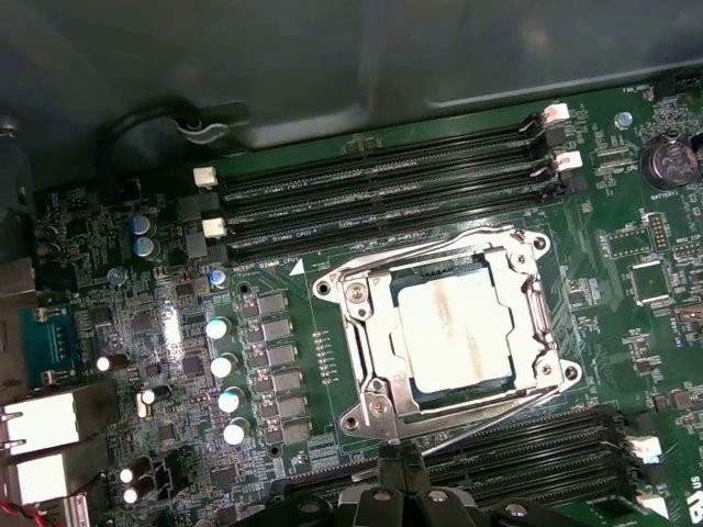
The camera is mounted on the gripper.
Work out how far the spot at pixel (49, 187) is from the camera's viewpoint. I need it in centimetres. 18.0
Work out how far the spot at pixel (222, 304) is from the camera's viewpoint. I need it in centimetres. 17.7
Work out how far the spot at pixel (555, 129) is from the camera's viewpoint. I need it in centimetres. 17.1
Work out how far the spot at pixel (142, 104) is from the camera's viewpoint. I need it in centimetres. 14.0
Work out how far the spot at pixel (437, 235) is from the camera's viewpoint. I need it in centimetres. 18.3
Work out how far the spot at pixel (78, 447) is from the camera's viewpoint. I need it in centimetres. 15.2
